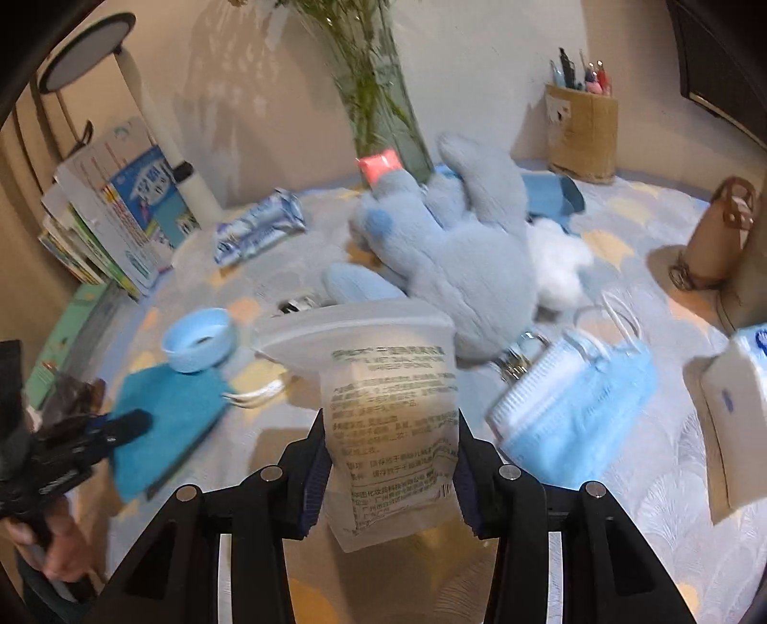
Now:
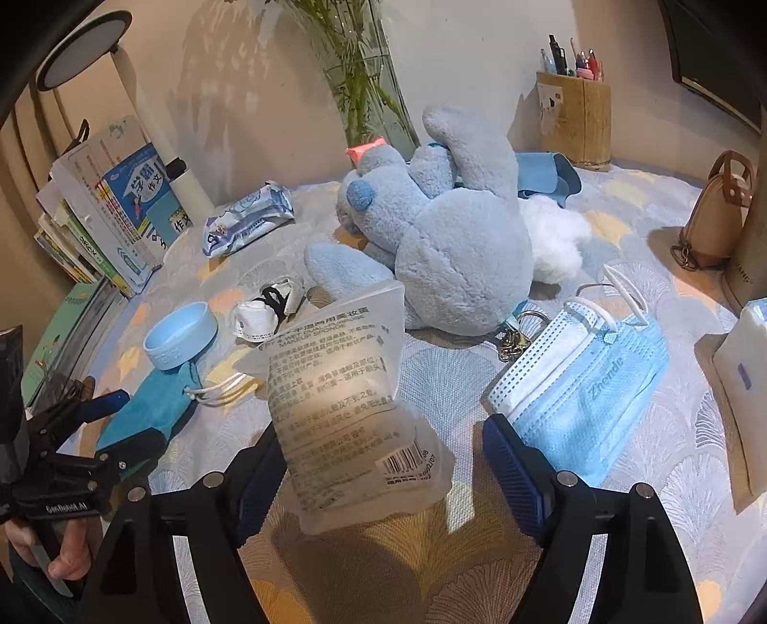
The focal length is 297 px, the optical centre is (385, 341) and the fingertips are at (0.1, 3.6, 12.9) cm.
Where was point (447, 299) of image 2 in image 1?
[459, 330]
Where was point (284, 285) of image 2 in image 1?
[303, 303]
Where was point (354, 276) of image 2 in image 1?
[371, 298]
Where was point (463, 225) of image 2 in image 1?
[476, 261]
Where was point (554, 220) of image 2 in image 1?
[558, 249]
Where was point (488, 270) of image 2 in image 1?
[497, 306]
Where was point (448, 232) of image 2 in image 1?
[461, 267]
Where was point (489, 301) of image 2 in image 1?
[497, 333]
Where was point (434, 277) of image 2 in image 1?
[447, 309]
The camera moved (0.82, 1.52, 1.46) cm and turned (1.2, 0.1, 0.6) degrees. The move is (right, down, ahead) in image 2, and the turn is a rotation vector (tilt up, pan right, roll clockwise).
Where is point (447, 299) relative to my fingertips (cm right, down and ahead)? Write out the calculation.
In image 1: (459, 330)
Lens distortion: small
With the camera's turn undone = (459, 330) rotated by (-1.2, -0.1, -0.6) degrees = (458, 335)
Shift in y = 335 - 299 = 36 px
Pixels from centre = 335 - 341 = -6 px
Depth = (focal length * move down - pixels from centre * move ahead) / shift = (297 * 1.52 - (-6) * 1.46) / 36 = (451.44 - (-8.76)) / 36 = 460.2 / 36 = 12.8 cm
Right of the camera = (x - centre x) * depth / focal length = (447 - 385) * 12.8 / 297 = 2.7 cm
Down from the camera = (y - centre y) * depth / focal length = (299 - 341) * 12.8 / 297 = -1.8 cm
From the fingertips = (right, down, depth) - fingertips = (2.7, -1.8, 12.8) - (0.1, 3.6, 12.9) = (2.6, -5.4, -0.1) cm
Would the fingertips close on that exact spot? no
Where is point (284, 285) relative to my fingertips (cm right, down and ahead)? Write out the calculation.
In image 1: (303, 303)
Lens distortion: small
With the camera's turn undone = (303, 303) rotated by (-1.2, -0.1, -0.6) degrees = (302, 310)
Shift in y = 310 - 285 = 25 px
Pixels from centre = 310 - 341 = -31 px
Depth = (focal length * move down - pixels from centre * move ahead) / shift = (297 * 1.52 - (-31) * 1.46) / 25 = (451.44 - (-45.26)) / 25 = 496.7 / 25 = 19.9 cm
Right of the camera: about -7.1 cm
Down from the camera: about -3.9 cm
From the fingertips = (right, down, depth) - fingertips = (-7.1, -3.9, 19.9) - (0.1, 3.6, 12.9) = (-7.2, -7.5, 7.0) cm
Would the fingertips close on that exact spot? no
